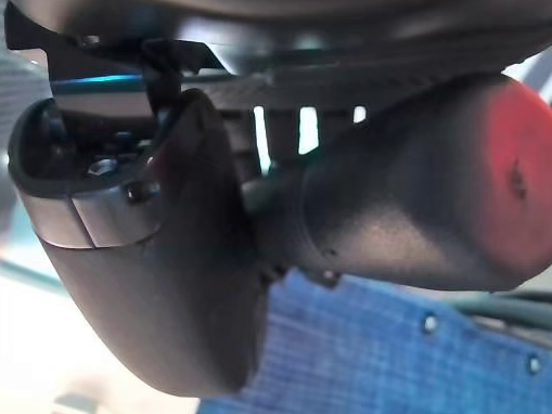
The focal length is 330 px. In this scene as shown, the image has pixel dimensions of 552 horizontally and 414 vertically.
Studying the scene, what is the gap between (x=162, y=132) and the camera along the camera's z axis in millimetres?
57

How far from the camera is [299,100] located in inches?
3.16

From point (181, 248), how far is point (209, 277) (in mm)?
11

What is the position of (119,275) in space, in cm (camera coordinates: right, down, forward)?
(-2.8, 1.3, 6.1)

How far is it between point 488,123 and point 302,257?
0.04 metres

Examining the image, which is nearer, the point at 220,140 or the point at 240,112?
the point at 220,140

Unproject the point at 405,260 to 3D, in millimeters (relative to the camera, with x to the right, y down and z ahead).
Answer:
(24, 10, 60)

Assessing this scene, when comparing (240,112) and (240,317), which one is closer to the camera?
(240,317)

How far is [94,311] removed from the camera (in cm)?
6.6

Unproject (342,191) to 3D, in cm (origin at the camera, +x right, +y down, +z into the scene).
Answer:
(1.3, -0.3, 6.5)

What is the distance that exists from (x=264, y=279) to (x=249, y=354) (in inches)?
0.77

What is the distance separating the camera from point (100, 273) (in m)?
0.06

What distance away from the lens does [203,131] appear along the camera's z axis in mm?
65

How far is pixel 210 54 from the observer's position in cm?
6.5

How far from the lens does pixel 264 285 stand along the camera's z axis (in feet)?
0.29

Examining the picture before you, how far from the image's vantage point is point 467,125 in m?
0.05

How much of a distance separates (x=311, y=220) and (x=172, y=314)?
0.04m

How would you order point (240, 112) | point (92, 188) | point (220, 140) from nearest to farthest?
point (92, 188), point (220, 140), point (240, 112)

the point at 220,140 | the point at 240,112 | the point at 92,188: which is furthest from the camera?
the point at 240,112

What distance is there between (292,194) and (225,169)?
16 millimetres

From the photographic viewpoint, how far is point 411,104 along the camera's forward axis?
0.06 metres

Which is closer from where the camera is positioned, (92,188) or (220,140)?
(92,188)

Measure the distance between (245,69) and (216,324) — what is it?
0.05 meters
